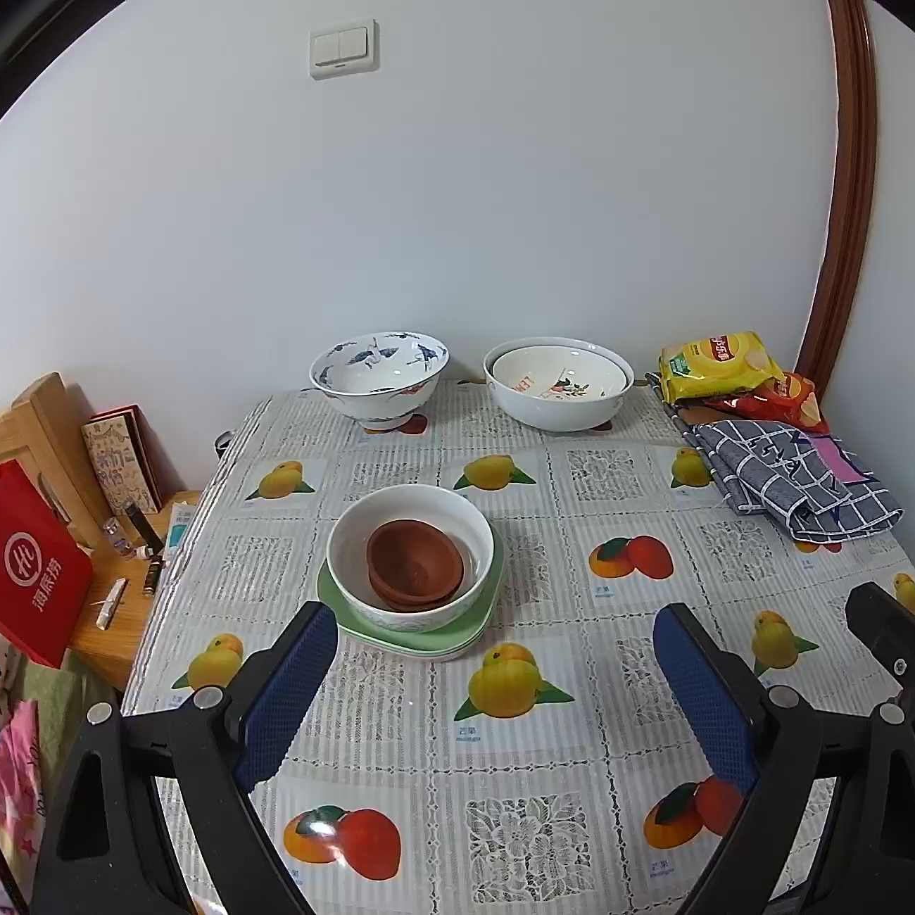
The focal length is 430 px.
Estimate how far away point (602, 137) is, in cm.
42.8
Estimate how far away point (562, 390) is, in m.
0.598
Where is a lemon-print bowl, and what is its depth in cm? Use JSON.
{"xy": [590, 369], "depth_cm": 59.3}
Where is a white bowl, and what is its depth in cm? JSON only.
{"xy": [445, 509], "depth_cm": 34.6}
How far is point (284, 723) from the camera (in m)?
0.079
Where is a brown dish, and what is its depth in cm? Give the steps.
Pixel: (414, 564)
Endpoints: (368, 571), (462, 558)
Apparent size = √((462 - 368)² + (571 - 558)²) = 95 px
True size ≈ 7.0 cm
Distance = focal length · true size / apparent size = 430 · 7.0 / 95 = 31.7 cm
